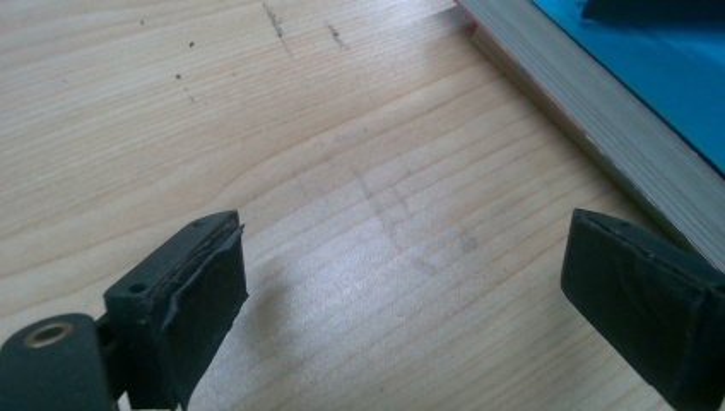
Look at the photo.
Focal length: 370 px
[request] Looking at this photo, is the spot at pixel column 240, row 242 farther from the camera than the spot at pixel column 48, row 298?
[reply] no
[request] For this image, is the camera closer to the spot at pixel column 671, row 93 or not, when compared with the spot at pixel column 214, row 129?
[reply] yes
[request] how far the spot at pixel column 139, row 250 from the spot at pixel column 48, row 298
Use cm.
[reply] 2.9
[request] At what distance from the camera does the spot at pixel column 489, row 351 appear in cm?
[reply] 10.6
